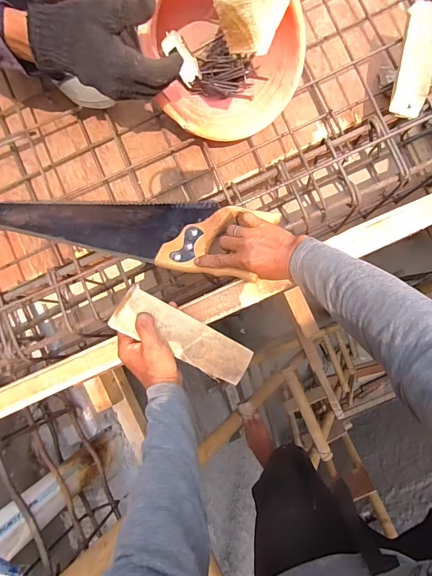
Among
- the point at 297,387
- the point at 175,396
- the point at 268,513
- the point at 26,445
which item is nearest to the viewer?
the point at 175,396

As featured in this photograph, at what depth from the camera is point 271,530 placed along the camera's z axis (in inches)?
25.05

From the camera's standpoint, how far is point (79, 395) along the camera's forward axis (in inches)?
35.53

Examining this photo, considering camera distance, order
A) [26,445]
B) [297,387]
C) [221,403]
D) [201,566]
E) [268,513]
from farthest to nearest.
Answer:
1. [221,403]
2. [297,387]
3. [26,445]
4. [268,513]
5. [201,566]

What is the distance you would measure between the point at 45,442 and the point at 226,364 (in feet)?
2.006

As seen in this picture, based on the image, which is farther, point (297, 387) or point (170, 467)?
point (297, 387)

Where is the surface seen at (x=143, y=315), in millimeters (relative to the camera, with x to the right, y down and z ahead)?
(-92, 37, 460)

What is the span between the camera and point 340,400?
2179 millimetres

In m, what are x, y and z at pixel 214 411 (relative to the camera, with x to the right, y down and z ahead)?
(0.003, 0.711, 1.956)

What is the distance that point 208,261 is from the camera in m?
0.528

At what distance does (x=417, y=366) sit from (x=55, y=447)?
896 millimetres

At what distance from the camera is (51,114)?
76.6cm

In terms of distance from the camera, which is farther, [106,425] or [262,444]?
[262,444]

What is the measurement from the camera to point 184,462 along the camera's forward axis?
0.396m

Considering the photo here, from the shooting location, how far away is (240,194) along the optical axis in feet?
2.041

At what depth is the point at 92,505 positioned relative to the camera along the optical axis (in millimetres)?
860

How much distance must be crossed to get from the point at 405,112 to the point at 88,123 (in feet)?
2.019

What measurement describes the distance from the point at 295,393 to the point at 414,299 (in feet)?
4.709

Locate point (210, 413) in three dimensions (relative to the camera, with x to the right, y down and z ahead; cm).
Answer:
(-2.1, 70.6, 191.8)

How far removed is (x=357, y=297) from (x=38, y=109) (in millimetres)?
773

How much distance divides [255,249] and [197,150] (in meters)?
0.320

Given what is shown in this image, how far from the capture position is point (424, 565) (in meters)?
0.227

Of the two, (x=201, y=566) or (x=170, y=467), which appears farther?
(x=170, y=467)
